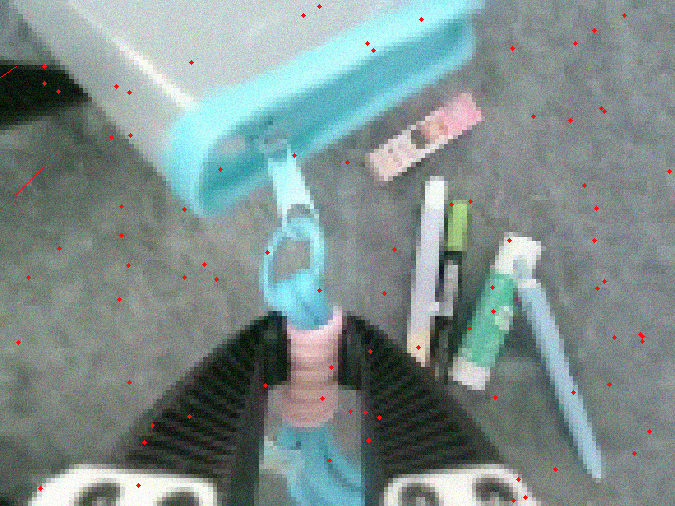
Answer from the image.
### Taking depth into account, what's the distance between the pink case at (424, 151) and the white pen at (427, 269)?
5.9 cm.

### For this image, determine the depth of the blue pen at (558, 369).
25.0 cm.

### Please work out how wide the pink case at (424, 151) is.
1.6 cm.

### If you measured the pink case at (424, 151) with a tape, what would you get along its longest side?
6.2 cm.

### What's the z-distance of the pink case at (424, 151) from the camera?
23.2 cm.

